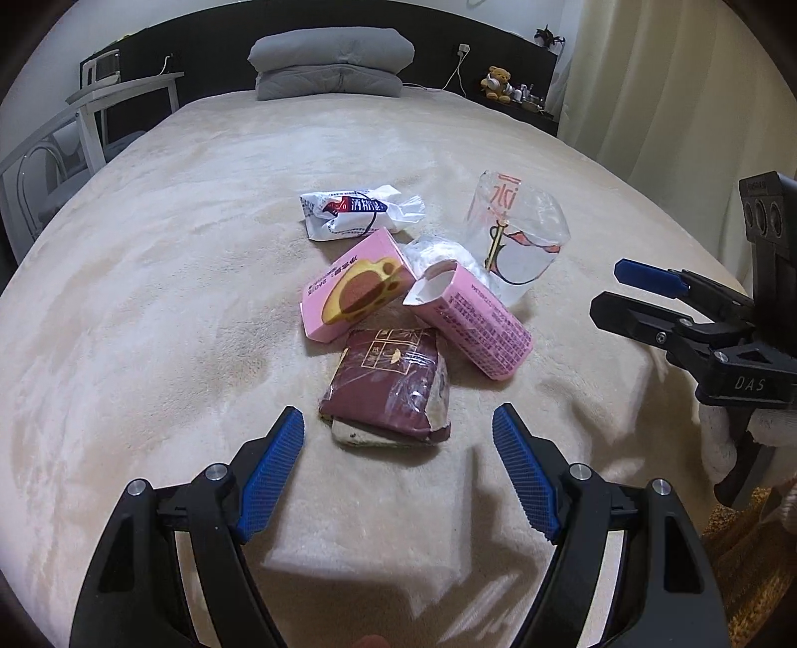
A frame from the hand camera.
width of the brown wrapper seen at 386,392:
5.1 cm
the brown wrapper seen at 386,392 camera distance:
12.6 cm
